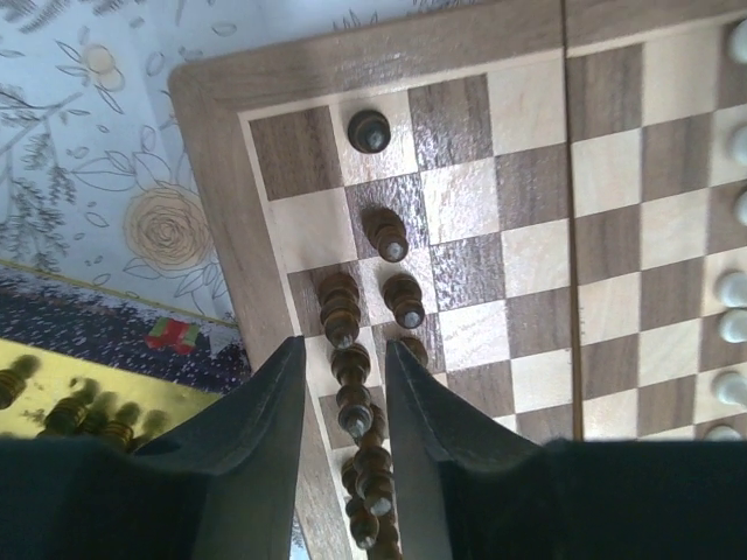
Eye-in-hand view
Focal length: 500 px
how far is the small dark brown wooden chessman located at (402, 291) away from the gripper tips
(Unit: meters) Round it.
Around 0.06 m to the small dark brown wooden chessman located at (402, 291).
